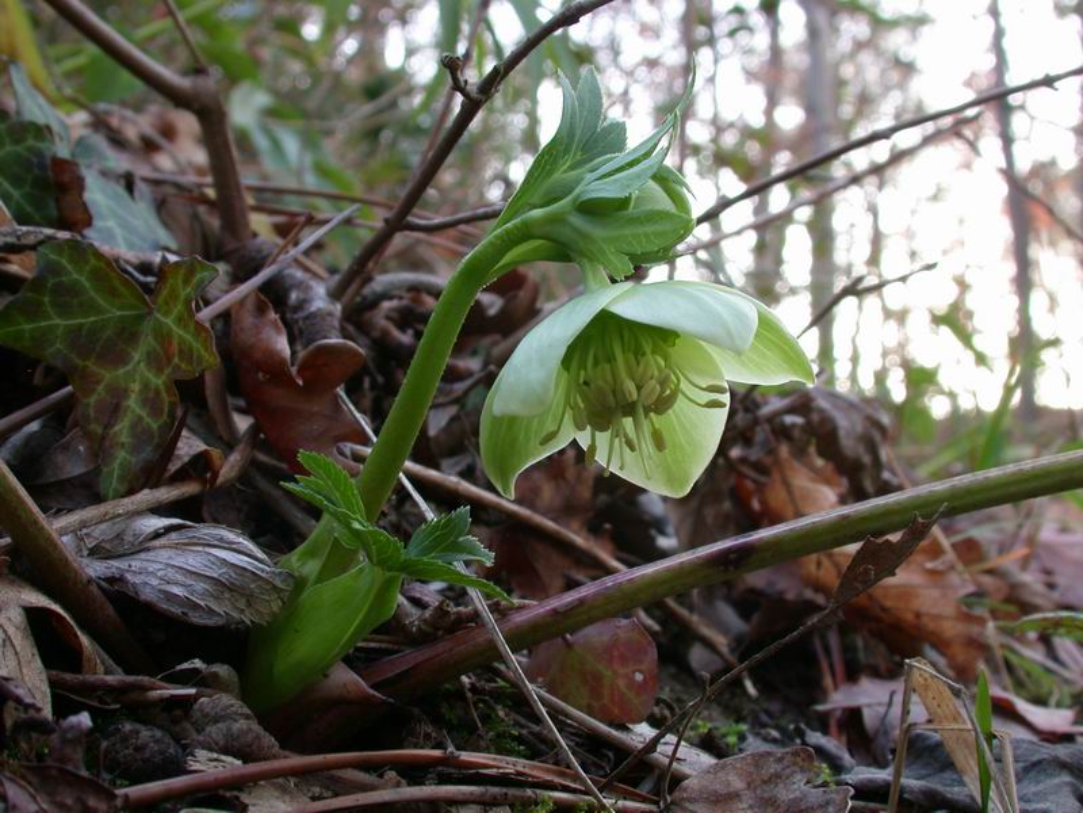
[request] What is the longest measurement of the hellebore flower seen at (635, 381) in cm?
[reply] 5.3
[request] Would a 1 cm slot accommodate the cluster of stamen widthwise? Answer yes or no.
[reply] No
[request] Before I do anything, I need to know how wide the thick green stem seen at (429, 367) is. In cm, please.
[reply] 0.5
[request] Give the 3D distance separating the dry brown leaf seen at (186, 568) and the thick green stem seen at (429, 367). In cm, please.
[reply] 5.0
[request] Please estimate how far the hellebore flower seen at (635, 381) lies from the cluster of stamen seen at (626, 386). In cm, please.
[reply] 0.3
